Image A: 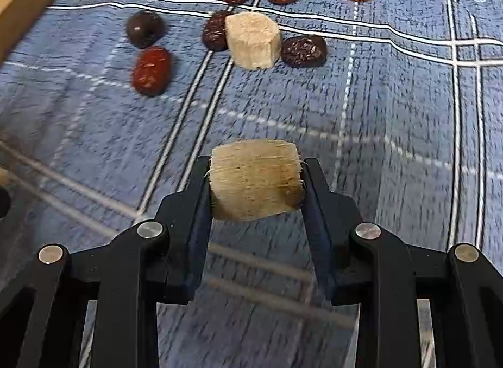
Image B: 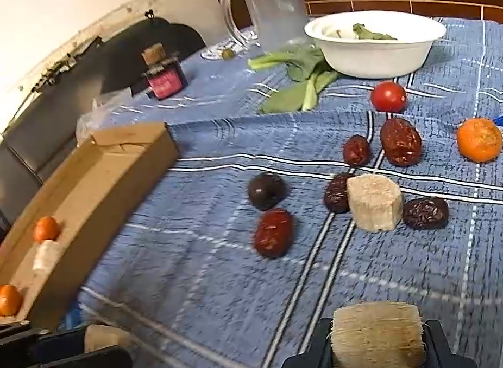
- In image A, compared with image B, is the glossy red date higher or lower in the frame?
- higher
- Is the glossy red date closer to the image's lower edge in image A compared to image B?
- no
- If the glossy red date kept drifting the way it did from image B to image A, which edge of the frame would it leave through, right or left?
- left
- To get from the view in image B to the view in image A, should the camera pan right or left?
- right
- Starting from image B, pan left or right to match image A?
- right
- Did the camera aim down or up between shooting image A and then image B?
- up
